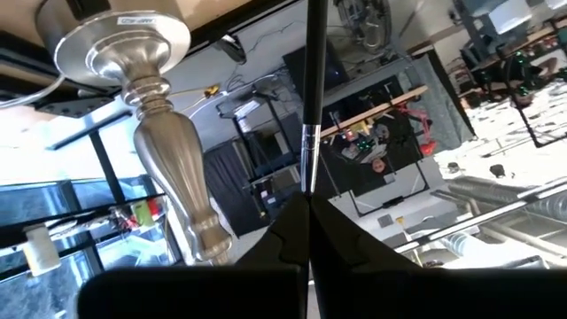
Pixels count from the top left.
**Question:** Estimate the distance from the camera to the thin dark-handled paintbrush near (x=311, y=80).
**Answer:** about 0.10 m

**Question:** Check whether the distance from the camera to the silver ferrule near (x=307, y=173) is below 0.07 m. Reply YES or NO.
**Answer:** NO

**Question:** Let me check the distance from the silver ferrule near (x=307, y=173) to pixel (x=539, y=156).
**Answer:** about 4.14 m

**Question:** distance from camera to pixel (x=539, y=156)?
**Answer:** about 3.13 m

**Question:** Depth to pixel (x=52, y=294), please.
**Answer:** about 2.76 m

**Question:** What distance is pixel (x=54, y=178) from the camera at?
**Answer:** about 3.12 m

